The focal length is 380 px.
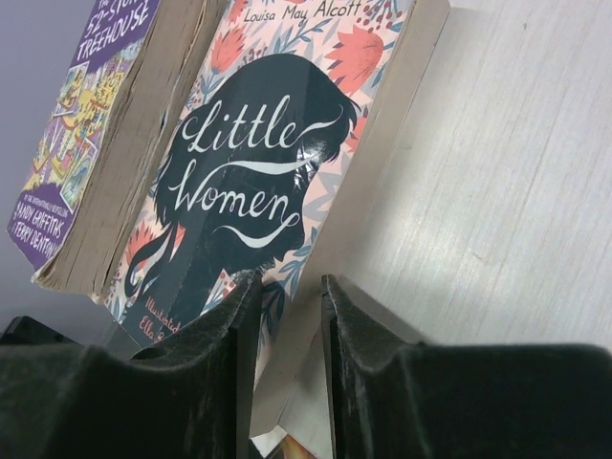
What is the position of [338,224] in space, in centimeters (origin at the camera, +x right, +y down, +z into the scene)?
(1.1, -0.3, 14.4)

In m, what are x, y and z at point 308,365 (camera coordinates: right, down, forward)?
(0.000, 0.056, 0.157)

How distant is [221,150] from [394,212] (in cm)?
8.9

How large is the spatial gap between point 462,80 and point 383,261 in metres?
0.078

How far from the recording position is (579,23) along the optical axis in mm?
128

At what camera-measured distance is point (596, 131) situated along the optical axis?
118 millimetres

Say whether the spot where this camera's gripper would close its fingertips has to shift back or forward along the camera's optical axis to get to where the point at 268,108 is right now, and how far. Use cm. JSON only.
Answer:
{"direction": "forward", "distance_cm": 2.0}

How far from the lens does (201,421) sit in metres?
0.071

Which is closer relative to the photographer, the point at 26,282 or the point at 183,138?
the point at 183,138

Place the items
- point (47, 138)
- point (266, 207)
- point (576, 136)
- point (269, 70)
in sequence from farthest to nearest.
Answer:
point (47, 138)
point (269, 70)
point (266, 207)
point (576, 136)

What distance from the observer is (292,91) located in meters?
0.163

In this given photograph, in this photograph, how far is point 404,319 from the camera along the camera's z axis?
0.139 metres

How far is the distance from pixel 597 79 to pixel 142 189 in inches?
8.55

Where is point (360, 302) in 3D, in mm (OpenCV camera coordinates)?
(21, 28, 151)

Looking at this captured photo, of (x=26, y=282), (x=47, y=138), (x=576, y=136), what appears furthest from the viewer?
(x=26, y=282)

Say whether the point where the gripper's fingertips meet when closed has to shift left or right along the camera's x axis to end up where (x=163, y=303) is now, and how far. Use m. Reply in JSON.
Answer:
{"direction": "left", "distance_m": 0.065}

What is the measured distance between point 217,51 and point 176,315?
0.474 feet

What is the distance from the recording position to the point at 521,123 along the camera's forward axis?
0.131 m

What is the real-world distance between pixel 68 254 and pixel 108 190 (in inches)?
1.59

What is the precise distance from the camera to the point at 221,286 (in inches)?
6.30

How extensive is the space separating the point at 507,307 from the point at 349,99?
9.2 centimetres

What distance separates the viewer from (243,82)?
0.608 feet

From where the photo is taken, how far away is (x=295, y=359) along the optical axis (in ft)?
0.502

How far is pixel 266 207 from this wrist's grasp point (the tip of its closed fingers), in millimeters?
32

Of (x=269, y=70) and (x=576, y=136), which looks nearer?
(x=576, y=136)

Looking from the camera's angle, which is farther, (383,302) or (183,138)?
(183,138)

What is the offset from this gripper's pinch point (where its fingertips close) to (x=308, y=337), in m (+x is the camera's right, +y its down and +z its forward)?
(0.006, 0.024, 0.005)
